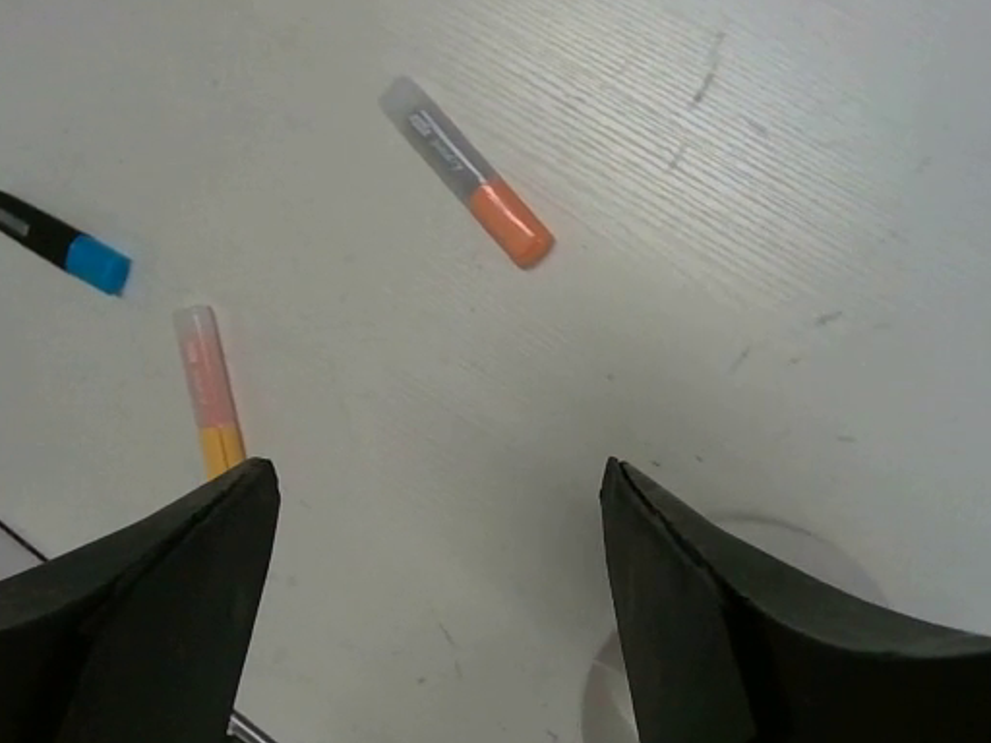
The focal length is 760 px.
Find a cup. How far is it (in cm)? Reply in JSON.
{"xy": [616, 732], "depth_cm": 38.2}
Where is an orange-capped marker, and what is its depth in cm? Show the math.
Location: (471, 175)
Opposite edges: (391, 86), (541, 258)
Size in pixels = sqrt((541 - 391)**2 + (258 - 86)**2) = 228 px
Physical size ~ 12.2 cm
Distance = focal length * physical size / size in pixels = 760 * 12.2 / 228 = 40.7 cm
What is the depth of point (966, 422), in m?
0.356
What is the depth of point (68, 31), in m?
0.453
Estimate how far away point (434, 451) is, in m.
0.433
